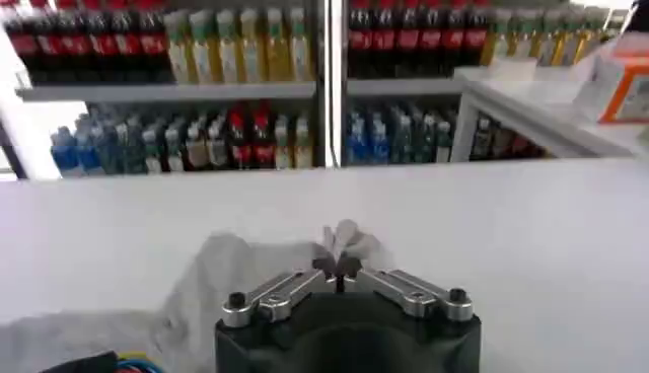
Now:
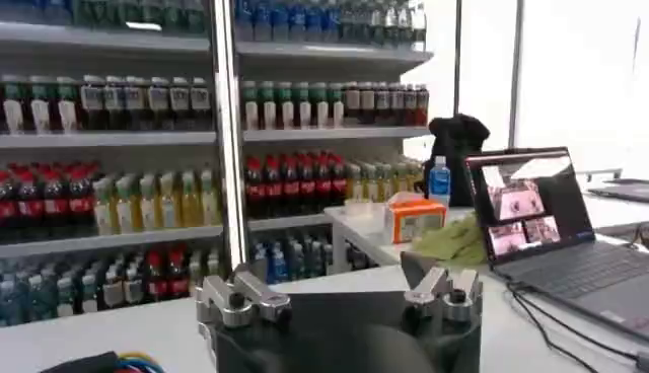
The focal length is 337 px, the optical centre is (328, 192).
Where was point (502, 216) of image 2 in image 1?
out of view
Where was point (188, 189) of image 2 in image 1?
[274, 31]
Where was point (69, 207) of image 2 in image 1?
[141, 47]
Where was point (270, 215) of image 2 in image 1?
[376, 75]
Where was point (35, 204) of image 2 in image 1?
[107, 40]
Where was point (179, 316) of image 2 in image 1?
[265, 202]
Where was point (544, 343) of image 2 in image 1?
out of view
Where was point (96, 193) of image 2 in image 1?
[168, 31]
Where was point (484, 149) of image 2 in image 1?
out of view
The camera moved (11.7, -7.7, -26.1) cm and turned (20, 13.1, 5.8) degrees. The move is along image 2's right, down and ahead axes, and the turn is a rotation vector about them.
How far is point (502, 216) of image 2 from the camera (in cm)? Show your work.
Same point in image 1: out of view, so can't triangulate
Depth by eye ≈ 70.5 cm
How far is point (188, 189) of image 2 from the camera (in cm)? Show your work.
Same point in image 1: (274, 31)
Lens distortion: small
Without the rotation = (274, 31) rotated by (-20, -13.1, -5.8) degrees = (189, 163)
Parallax in y = 163 - 189 = -26 px
Pixels from centre = 163 - 192 = -29 px
Depth = (focal length · move down - pixels from centre · move ahead) / parallax = (337 · (-7.7) - (-29) · (-26.1)) / (-26) = (-2594.9 - 756.9) / (-26) = -3351.8 / (-26) = 128.9 cm
